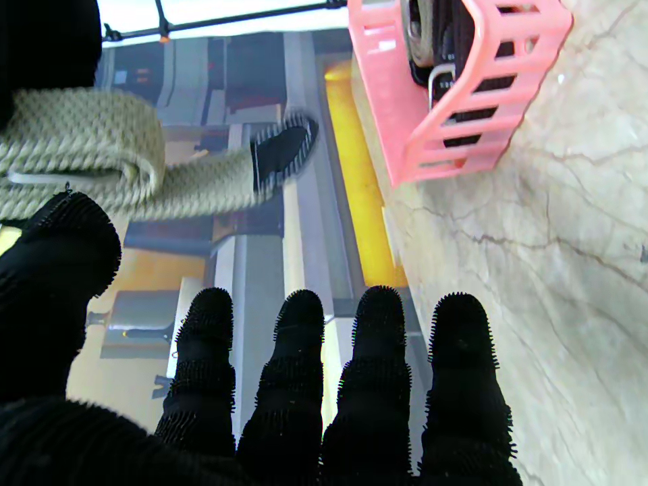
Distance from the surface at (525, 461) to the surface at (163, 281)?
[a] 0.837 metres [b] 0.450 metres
b

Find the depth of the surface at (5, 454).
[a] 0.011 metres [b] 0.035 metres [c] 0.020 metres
b

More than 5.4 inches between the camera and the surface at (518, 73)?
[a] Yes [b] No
a

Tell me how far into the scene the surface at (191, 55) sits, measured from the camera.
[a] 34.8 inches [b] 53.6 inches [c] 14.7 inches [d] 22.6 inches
a

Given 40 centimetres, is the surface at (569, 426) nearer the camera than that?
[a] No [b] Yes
b

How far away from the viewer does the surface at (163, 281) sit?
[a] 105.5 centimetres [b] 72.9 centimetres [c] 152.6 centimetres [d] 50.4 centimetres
d

